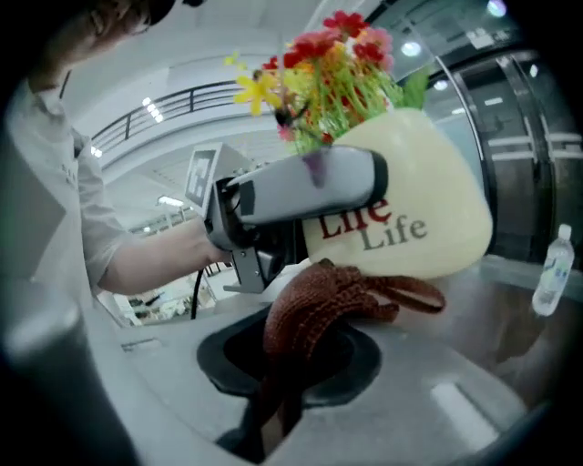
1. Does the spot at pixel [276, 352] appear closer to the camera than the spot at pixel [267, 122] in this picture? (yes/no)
Yes.
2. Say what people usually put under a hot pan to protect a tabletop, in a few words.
a trivet or heat mat
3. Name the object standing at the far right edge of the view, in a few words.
a clear plastic bottle
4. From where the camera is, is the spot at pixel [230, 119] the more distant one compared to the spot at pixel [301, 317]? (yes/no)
Yes.
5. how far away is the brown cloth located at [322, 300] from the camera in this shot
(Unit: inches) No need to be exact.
It's about 3 inches away.
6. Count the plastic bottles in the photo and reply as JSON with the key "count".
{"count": 1}
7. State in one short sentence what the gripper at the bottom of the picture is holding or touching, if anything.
It is touching a brown, woven-looking piece of fabric with a loop.
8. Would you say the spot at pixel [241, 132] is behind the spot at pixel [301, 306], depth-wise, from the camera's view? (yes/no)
Yes.
